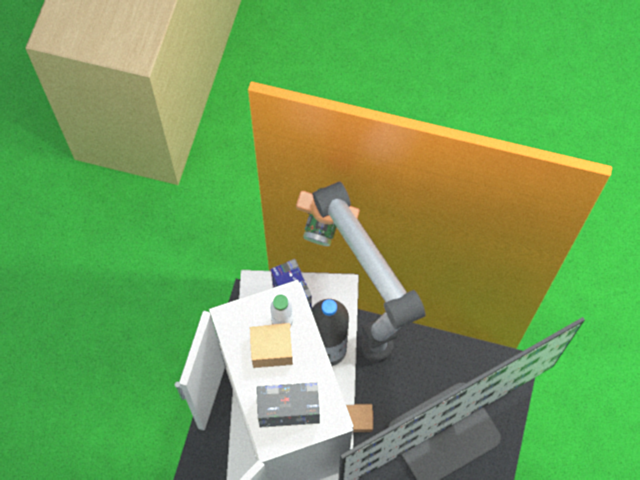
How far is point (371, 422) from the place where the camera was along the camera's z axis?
2702mm

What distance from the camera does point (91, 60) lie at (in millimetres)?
3161

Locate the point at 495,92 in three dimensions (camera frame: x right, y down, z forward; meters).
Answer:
(0.574, -0.483, 3.913)

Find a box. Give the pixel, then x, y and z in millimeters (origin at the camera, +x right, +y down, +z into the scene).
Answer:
(360, 417), at (92, 402, 2706)

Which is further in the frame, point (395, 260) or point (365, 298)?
point (365, 298)

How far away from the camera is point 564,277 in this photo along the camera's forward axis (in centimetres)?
367.6

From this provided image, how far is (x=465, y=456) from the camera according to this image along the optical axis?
2691mm

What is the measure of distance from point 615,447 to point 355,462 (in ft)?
4.469

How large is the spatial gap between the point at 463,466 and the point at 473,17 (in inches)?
72.42

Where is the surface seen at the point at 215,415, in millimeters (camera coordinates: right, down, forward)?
(-239, 401, 2736)

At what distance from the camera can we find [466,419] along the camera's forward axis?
2.722 meters

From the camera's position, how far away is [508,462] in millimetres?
2696

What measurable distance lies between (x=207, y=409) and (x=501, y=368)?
71.0cm

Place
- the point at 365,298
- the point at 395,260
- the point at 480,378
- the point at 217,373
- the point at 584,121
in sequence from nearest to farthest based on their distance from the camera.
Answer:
the point at 480,378, the point at 217,373, the point at 395,260, the point at 365,298, the point at 584,121

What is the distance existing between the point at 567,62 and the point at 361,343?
5.307 feet

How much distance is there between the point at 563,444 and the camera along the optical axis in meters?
3.485

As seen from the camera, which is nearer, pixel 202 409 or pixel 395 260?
pixel 202 409

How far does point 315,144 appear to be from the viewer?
8.667 ft
